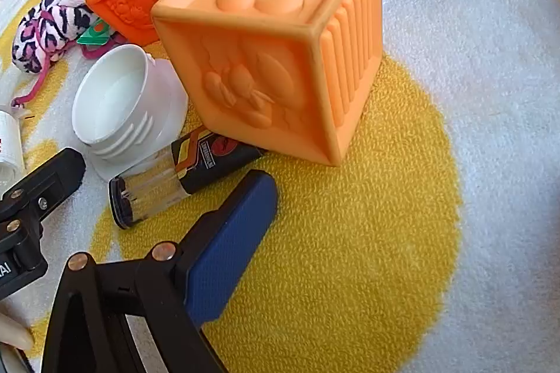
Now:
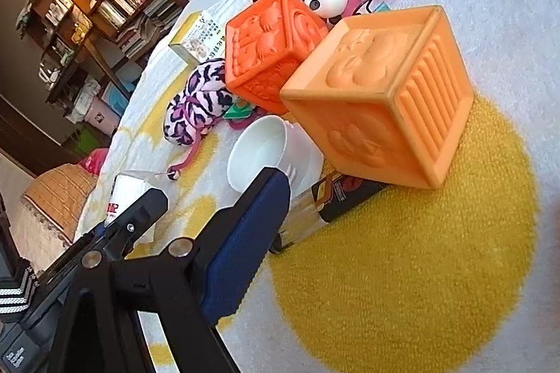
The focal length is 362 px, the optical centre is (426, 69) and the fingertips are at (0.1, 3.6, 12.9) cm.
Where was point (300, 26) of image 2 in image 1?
out of view
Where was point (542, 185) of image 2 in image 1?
[464, 173]
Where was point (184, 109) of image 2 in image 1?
[37, 26]
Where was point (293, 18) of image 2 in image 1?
out of view
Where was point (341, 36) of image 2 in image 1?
out of view
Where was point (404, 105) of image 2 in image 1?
[323, 48]
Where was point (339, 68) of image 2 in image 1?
out of view
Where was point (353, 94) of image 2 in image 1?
[256, 22]
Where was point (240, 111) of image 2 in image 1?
[96, 36]
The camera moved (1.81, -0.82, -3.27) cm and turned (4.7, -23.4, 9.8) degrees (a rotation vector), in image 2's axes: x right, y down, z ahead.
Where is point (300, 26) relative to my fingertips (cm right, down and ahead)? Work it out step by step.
Same point in image 1: out of view, so can't triangulate
Depth by eye: about 20.4 cm
Right of the camera: about -7.4 cm
Down from the camera: about -2.6 cm
From the fingertips = (right, down, depth) - fingertips = (-7.4, -2.6, 20.4) - (0.1, 3.6, 12.9) = (-7.5, -6.2, 7.5) cm
Between the fingers? no
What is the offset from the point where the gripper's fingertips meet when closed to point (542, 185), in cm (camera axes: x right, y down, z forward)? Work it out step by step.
Same point in image 1: (464, 173)
Lens distortion: noticeable, but triangulation still works here
Corrected for the turn = (464, 173) rotated by (-4.7, 23.4, -9.8) degrees = (658, 202)
Shift in x = 658 - 542 = 116 px
Pixels from centre = 658 - 426 = 232 px
Depth = (focal length * move right - pixels from centre * move ahead) / shift = (362 * 1.81 - 232 * (-3.27)) / 116 = (655.22 - (-758.64)) / 116 = 1413.86 / 116 = 12.2 cm
Right of the camera: about 4.2 cm
Down from the camera: about 4.2 cm
From the fingertips = (right, down, depth) - fingertips = (4.2, 4.2, 12.2) - (0.1, 3.6, 12.9) = (4.1, 0.6, -0.7) cm
Between the fingers? maybe
